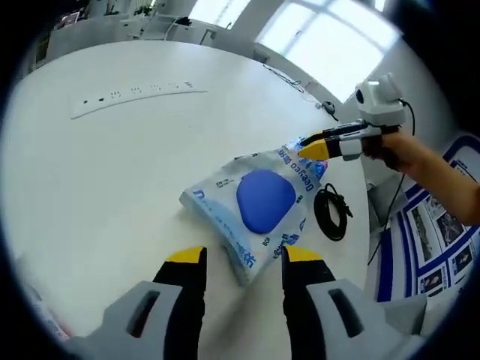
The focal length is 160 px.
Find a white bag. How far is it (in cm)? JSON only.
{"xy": [212, 198], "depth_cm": 15.6}
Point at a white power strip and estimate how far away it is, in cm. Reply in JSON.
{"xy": [170, 89], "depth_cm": 25.6}
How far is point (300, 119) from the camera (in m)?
0.53
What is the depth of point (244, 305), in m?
0.12
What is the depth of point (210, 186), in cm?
16.1
